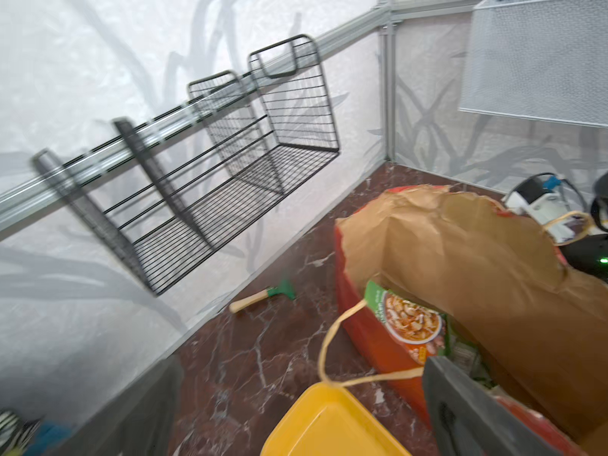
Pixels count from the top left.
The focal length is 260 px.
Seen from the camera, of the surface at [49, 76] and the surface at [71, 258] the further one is the surface at [71, 258].
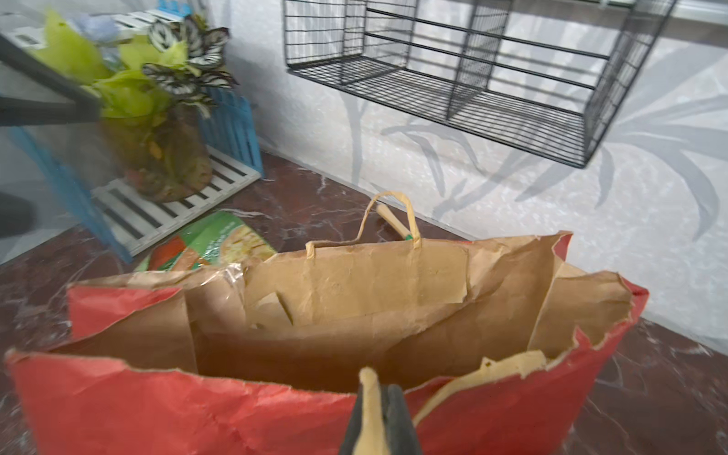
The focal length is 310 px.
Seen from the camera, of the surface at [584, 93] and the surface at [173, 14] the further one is the surface at [173, 14].
